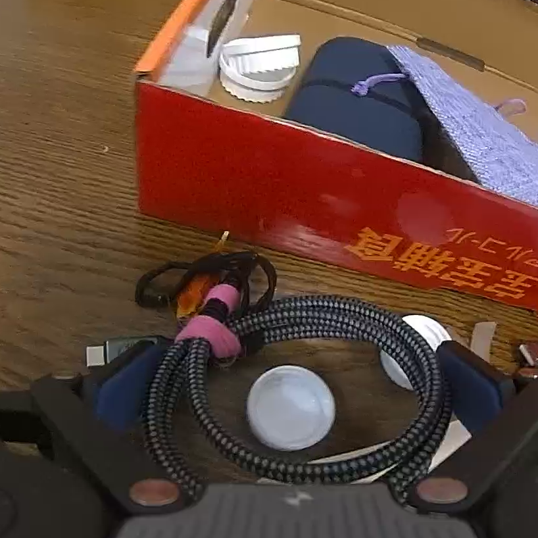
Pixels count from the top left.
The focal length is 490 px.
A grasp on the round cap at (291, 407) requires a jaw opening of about three centimetres.
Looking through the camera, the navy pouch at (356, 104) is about twenty-three centimetres away.
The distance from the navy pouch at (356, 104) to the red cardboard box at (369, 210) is eight centimetres.
